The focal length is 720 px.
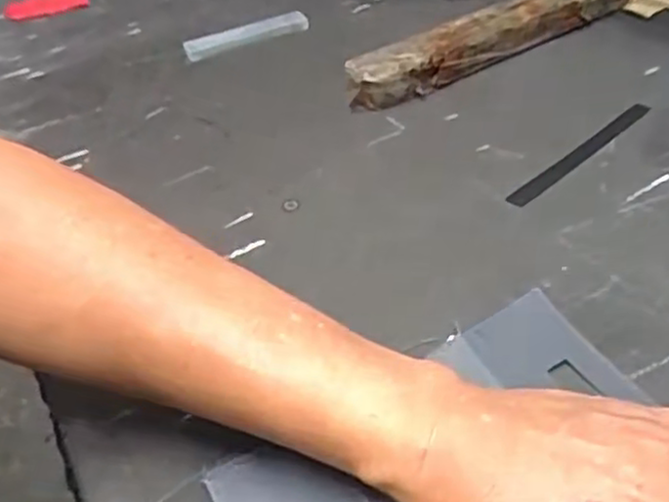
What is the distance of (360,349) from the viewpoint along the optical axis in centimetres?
27.8

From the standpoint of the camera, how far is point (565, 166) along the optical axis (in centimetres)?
45.1

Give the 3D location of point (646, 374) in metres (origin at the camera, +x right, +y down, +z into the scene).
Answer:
(0.140, 0.056, 0.311)

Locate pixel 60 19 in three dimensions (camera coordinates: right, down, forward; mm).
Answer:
(-289, -247, 816)

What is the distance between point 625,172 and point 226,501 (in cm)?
30.1

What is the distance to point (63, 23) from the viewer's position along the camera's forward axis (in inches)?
32.14

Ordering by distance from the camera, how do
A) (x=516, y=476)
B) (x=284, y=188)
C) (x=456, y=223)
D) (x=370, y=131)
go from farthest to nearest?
(x=370, y=131), (x=284, y=188), (x=456, y=223), (x=516, y=476)

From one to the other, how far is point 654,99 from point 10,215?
1.342 feet

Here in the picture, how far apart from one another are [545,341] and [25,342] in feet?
0.702

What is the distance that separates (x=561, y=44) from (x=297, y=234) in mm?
292

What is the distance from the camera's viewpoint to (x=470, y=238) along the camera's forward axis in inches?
16.67

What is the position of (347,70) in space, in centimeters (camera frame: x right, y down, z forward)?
(1.0, -13.5, 54.7)

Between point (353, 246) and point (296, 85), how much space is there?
19.4 centimetres

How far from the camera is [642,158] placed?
439mm

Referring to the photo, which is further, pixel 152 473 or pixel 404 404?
pixel 152 473

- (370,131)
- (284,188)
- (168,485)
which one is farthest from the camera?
(370,131)

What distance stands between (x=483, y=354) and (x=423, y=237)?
11.8 cm

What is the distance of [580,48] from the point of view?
566 millimetres

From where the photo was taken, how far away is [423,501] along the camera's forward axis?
0.244m

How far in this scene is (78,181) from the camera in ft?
1.023

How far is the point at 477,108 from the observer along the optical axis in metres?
0.521

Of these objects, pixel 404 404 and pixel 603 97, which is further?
pixel 603 97

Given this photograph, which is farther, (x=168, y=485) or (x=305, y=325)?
(x=168, y=485)
